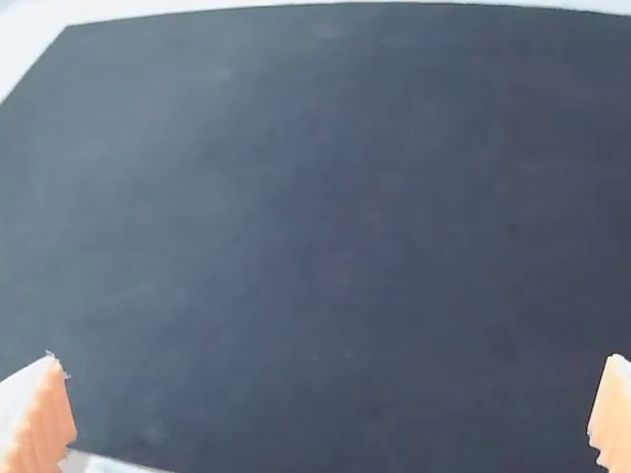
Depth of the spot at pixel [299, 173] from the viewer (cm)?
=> 67.8cm from the camera.
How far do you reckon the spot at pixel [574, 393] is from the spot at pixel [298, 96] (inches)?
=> Best guess: 17.8in.
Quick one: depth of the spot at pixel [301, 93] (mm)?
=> Roughly 772mm.
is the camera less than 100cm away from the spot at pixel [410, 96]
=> Yes
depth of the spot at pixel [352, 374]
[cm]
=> Around 51.2cm.
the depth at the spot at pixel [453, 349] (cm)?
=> I'd estimate 50.9cm.
